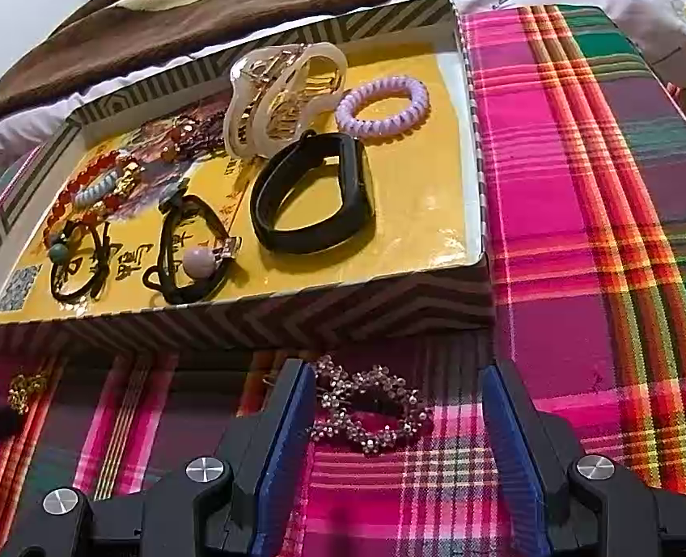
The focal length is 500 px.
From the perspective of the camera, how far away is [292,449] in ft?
0.317

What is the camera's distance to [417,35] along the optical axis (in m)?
0.297

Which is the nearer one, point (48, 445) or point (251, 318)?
point (251, 318)

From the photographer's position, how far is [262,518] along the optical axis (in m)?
0.075

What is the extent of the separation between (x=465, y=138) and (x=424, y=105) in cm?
3.3

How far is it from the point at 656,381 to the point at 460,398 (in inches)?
2.47

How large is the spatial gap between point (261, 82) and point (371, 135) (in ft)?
0.214

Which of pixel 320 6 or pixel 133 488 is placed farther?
pixel 320 6

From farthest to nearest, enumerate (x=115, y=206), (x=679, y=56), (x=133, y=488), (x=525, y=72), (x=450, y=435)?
(x=679, y=56) > (x=115, y=206) > (x=525, y=72) > (x=133, y=488) > (x=450, y=435)

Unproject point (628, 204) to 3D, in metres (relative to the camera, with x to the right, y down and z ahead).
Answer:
(0.113, -0.029, 0.174)

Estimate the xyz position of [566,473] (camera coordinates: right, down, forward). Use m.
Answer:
(0.038, 0.035, 0.076)

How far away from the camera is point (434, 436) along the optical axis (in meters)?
0.146

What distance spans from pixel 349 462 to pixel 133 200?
21.8 centimetres

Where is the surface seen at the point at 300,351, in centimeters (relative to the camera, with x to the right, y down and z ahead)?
(-1.6, 2.7, 18.2)

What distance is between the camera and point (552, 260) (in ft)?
0.558

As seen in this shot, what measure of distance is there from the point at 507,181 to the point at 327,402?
0.120 metres

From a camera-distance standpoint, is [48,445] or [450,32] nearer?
[48,445]

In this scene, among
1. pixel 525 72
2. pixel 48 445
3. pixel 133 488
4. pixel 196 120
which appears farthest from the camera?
pixel 196 120

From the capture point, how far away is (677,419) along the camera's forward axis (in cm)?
11.9

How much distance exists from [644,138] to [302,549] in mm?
218

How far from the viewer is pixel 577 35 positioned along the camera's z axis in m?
0.265

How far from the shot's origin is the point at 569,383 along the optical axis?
0.140 m

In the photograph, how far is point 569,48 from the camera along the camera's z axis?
25.8 centimetres
